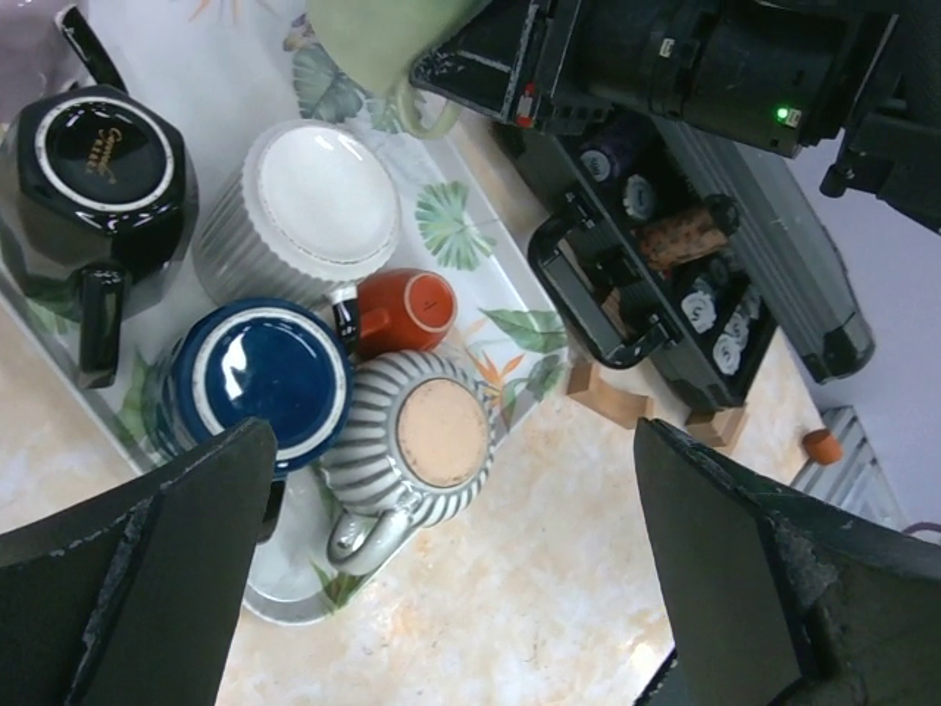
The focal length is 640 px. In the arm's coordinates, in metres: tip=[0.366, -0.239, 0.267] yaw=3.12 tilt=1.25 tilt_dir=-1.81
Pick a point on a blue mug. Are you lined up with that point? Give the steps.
Blue mug: at (256, 364)
Where the gripper would land if lowered straight down: (210, 508)
Gap right in the picture ≈ -0.007 m (measured parallel to the ground, though from here the point appears right of the landing spot)
Gap up in the picture ≈ 0.057 m
Picture right, in the arm's axes = (cos(yaw), sin(yaw)) = (cos(3.12), sin(3.12)) = (-1.000, 0.022)
Picture up, in the arm's axes = (-sin(yaw), cos(yaw)) = (-0.022, -1.000)
Move = gap right × picture right + gap up × picture up = -0.007 × (-1.000, 0.022) + 0.057 × (-0.022, -1.000) = (0.006, -0.057) m
Target = tip + move = (0.366, -0.239) + (0.006, -0.057) = (0.372, -0.296) m
Length of the move = √(0.006² + (-0.057)²) = 0.057 m
Lined up (within 0.02 m)? 0.057 ≥ 0.02, so no
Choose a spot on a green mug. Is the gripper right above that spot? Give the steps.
Green mug: at (374, 33)
Where the gripper would land if lowered straight down: (210, 508)
Gap right in the picture ≈ 0.032 m
Gap up in the picture ≈ 0.248 m
Picture right, in the arm's axes = (cos(yaw), sin(yaw)) = (cos(3.12), sin(3.12)) = (-1.000, 0.022)
Picture up, in the arm's axes = (-sin(yaw), cos(yaw)) = (-0.022, -1.000)
Move = gap right × picture right + gap up × picture up = 0.032 × (-1.000, 0.022) + 0.248 × (-0.022, -1.000) = (-0.037, -0.247) m
Target = tip + move = (0.366, -0.239) + (-0.037, -0.247) = (0.329, -0.486) m
Length of the move = √((-0.037)² + (-0.247)²) = 0.250 m
Lined up (within 0.02 m)? 0.250 ≥ 0.02, so no
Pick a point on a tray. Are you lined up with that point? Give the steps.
Tray: at (222, 59)
Where the gripper would land if lowered straight down: (210, 508)
Gap right in the picture ≈ -0.030 m
Gap up in the picture ≈ 0.275 m
Picture right, in the arm's axes = (cos(yaw), sin(yaw)) = (cos(3.12), sin(3.12)) = (-1.000, 0.022)
Picture up, in the arm's axes = (-sin(yaw), cos(yaw)) = (-0.022, -1.000)
Move = gap right × picture right + gap up × picture up = -0.030 × (-1.000, 0.022) + 0.275 × (-0.022, -1.000) = (0.024, -0.276) m
Target = tip + move = (0.366, -0.239) + (0.024, -0.276) = (0.390, -0.515) m
Length of the move = √(0.024² + (-0.276)²) = 0.277 m
Lined up (within 0.02 m)? 0.277 ≥ 0.02, so no
